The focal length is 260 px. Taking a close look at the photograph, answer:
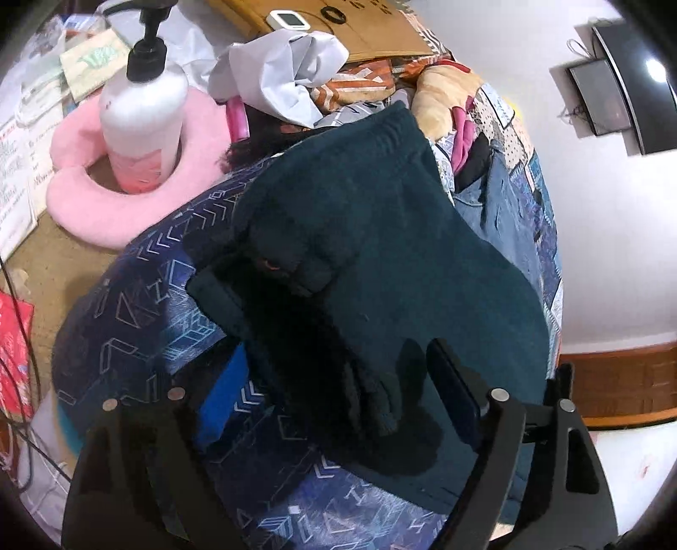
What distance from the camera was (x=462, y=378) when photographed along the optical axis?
78 millimetres

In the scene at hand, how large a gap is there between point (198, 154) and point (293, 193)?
0.166m

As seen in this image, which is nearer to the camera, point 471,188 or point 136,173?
point 136,173

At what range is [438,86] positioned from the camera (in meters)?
0.350

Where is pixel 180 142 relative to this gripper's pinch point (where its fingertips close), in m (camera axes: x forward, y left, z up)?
(0.053, 0.144, 0.153)

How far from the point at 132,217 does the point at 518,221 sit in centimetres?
55.0

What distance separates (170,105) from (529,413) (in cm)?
23.6

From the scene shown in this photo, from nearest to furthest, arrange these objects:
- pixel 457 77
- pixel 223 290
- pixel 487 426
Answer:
pixel 487 426, pixel 223 290, pixel 457 77

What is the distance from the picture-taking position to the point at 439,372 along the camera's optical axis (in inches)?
3.66

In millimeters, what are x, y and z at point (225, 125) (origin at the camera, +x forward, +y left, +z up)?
(189, 102, 131)

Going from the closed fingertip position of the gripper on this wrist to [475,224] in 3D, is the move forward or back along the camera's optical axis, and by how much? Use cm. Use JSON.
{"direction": "forward", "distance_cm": 13.4}

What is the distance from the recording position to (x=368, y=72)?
0.318m

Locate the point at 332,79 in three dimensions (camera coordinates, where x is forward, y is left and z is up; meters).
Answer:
(0.279, 0.010, 0.259)

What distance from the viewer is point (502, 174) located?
0.339 metres

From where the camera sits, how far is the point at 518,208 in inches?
16.07

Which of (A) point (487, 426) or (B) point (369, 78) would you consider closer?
(A) point (487, 426)

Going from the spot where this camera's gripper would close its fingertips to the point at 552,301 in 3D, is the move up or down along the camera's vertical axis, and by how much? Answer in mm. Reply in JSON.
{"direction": "down", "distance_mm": 53}

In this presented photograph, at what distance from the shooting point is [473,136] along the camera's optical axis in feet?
1.143

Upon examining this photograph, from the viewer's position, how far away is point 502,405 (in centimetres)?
6.1

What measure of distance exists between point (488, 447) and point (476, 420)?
0.051ft

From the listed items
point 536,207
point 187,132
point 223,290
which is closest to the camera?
point 223,290

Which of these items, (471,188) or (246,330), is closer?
(246,330)

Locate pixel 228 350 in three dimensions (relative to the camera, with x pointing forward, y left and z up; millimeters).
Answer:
(87, 41, -29)

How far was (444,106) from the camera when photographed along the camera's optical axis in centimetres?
32.6

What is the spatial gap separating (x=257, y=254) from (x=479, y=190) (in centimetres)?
31.6

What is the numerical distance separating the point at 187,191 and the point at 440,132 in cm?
31.5

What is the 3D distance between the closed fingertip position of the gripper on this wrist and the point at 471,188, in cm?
27.3
